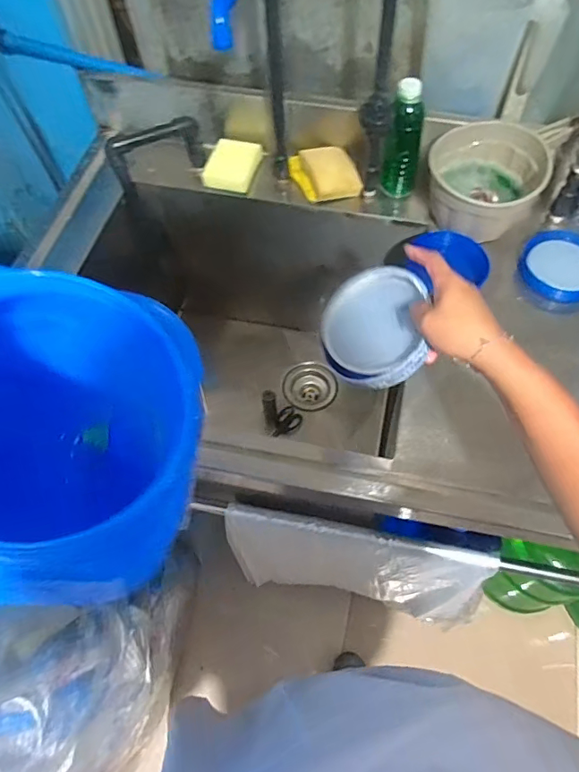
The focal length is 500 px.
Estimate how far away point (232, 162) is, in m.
0.846
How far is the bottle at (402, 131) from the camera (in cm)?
78.8
